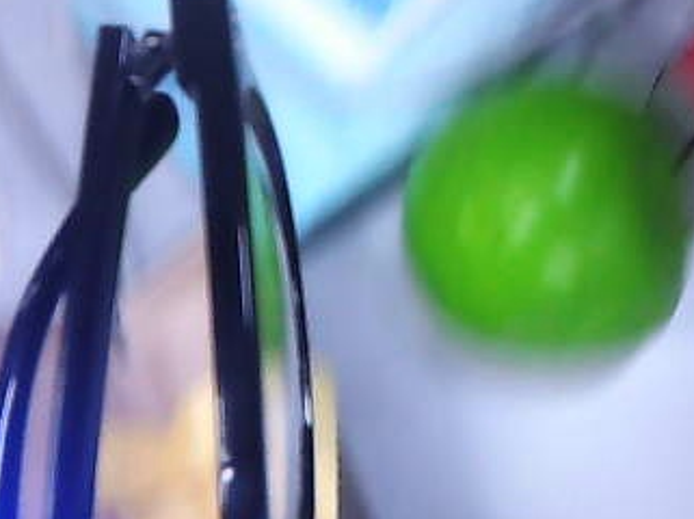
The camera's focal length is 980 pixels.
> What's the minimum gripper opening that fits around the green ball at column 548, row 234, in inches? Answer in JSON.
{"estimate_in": 3}
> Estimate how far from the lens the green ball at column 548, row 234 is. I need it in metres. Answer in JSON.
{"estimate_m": 0.24}
